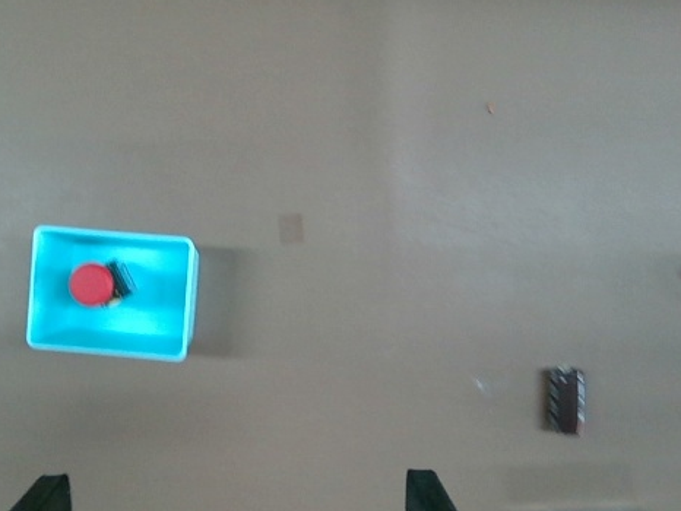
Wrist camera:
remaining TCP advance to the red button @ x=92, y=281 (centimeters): 33
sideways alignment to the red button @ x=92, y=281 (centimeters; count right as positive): -15
